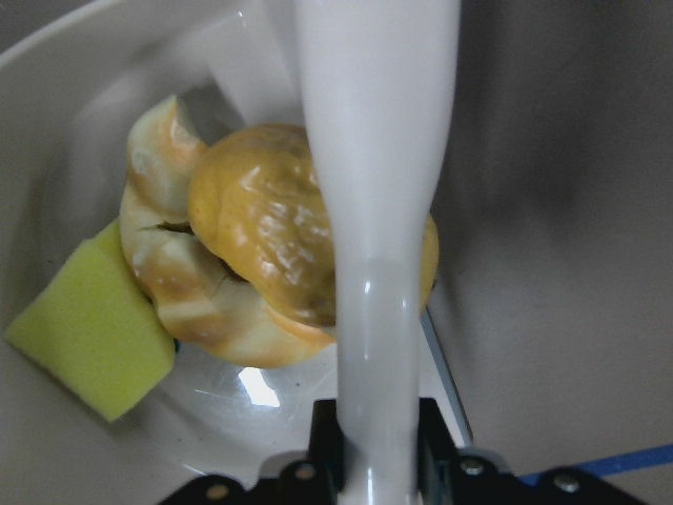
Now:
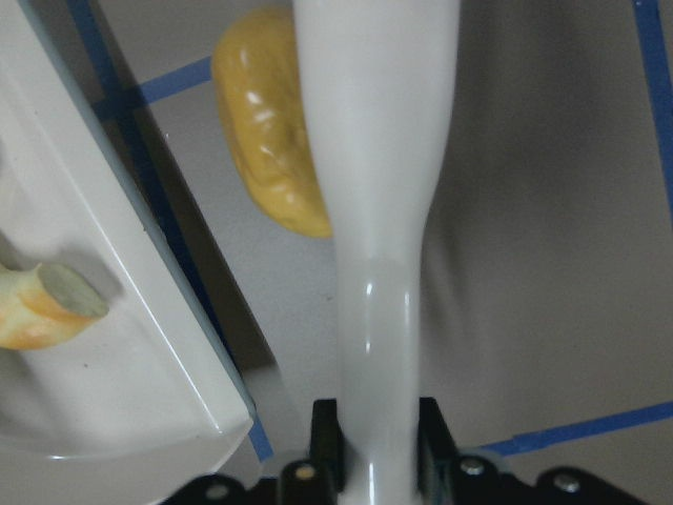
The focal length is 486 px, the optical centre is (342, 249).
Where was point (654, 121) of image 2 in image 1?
out of view
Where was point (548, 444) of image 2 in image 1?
out of view
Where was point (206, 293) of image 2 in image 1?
hidden
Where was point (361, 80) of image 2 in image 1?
moved
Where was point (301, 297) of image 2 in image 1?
hidden
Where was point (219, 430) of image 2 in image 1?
hidden
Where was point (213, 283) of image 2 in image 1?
hidden
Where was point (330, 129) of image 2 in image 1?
moved
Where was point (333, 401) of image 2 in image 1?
on the gripper
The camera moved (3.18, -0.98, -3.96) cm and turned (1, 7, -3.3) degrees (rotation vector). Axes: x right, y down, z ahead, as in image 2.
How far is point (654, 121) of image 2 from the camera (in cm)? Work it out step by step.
Match in image 1: out of view, so can't triangulate
Estimated depth ≈ 21.8 cm
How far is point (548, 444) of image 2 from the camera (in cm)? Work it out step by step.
Match in image 1: out of view, so can't triangulate
Estimated depth ≈ 26.5 cm
